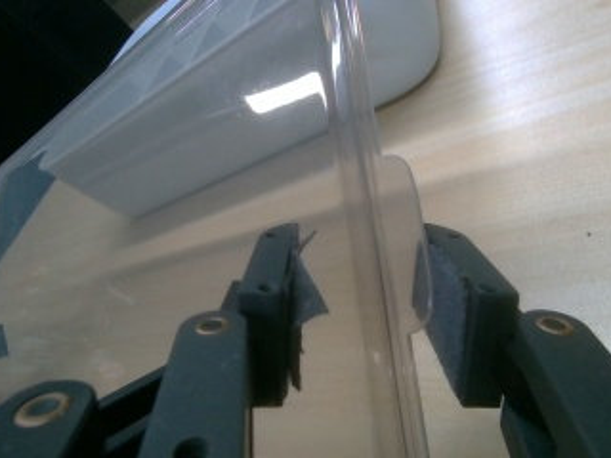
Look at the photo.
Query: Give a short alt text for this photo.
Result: Robot gripper at a clear plastic edge
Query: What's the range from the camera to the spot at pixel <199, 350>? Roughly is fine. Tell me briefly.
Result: 6 cm, roughly.
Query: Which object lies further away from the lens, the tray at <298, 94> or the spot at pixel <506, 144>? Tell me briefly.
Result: The tray at <298, 94> is the more distant one.
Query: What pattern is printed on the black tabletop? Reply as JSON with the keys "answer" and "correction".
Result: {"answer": null, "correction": "The tabletop isn't black; it is a pale, light wood colour."}
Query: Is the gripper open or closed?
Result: The gripper is open, with a gap between its two fingers.
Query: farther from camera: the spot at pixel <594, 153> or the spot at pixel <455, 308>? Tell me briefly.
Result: I'd go with the spot at pixel <594, 153>.
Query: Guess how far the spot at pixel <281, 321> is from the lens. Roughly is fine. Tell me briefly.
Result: It's roughly 7 cm from the lens.
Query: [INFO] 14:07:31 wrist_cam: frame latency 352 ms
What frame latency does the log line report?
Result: 352 ms
